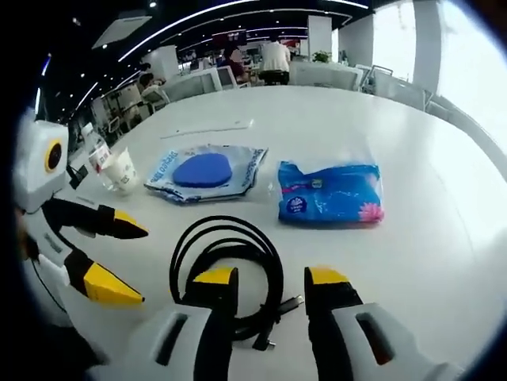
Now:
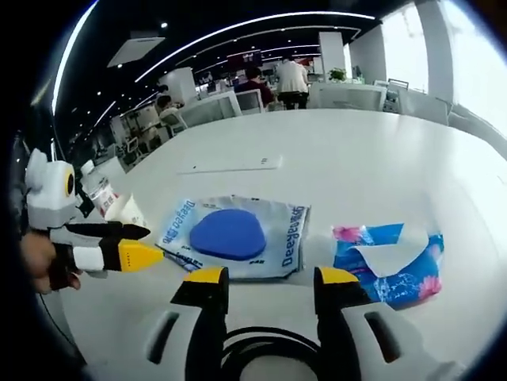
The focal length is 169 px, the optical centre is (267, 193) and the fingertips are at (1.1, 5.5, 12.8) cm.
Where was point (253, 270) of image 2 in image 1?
[219, 191]
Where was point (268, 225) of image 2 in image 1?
[235, 162]
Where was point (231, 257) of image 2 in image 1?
[204, 185]
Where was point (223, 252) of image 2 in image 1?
[198, 182]
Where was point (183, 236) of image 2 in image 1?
[167, 176]
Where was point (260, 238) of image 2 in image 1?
[227, 170]
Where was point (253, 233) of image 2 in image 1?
[223, 168]
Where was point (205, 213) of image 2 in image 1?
[185, 159]
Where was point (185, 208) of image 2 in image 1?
[170, 157]
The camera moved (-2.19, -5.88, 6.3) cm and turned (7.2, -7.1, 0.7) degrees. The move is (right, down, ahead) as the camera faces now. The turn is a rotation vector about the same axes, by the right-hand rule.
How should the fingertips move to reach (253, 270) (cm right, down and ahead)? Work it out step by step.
Match in image 1: (219, 191)
Lens distortion: too large to triangulate
Estimated depth ≈ 17.5 cm
Right of the camera ≈ -1.7 cm
Down from the camera ≈ 8.6 cm
From the fingertips = (right, down, depth) − fingertips = (-1.7, 8.6, 17.5) − (1.1, 5.5, 12.8) = (-2.8, 3.1, 4.7) cm
Would the fingertips close on that exact spot? no
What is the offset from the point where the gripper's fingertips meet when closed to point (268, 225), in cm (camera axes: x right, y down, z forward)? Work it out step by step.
Match in image 1: (235, 162)
Lens distortion: small
With the camera's turn undone = (235, 162) rotated by (-7.2, 7.1, -0.7) degrees = (256, 184)
Parallax in y = 184 − 225 = -41 px
Pixels from centre = 184 − 193 = -9 px
Depth = (focal length × move down − pixels from centre × move ahead) / parallax = (169 × (-5.88) − (-9) × 6.3) / (-41) = (-993.72 − (-56.7)) / (-41) = -937.02 / (-41) = 22.9 cm
Right of the camera = (x − centre x) × depth / focal length = (268 − 267) × 22.9 / 169 = 0.1 cm
Down from the camera = (y − centre y) × depth / focal length = (225 − 193) × 22.9 / 169 = 4.3 cm
From the fingertips = (right, down, depth) − fingertips = (0.1, 4.3, 22.9) − (1.1, 5.5, 12.8) = (-1.0, -1.2, 10.1) cm
Would the fingertips close on that exact spot? no
